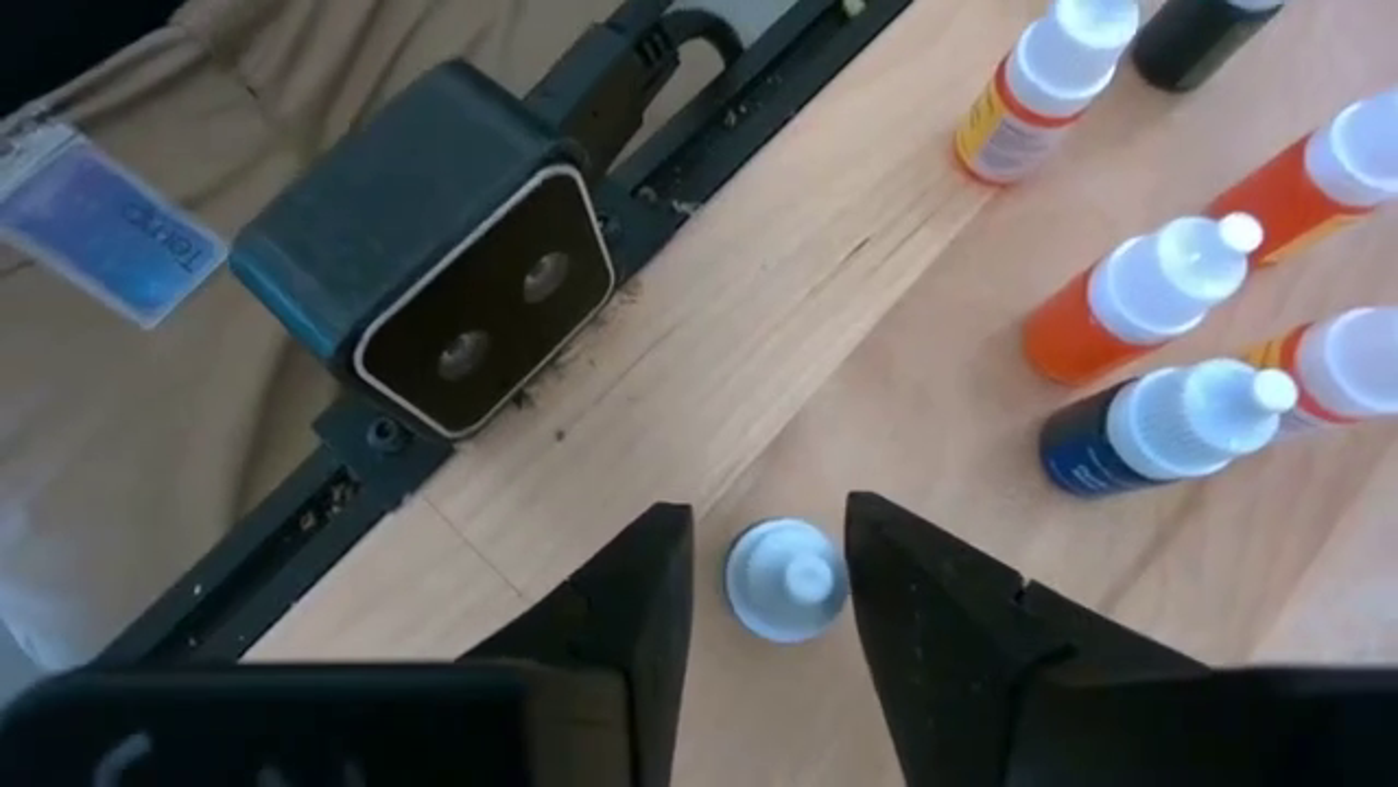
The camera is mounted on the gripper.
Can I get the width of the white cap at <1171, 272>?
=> About 1.5 cm.
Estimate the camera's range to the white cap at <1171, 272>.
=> About 10.8 cm.
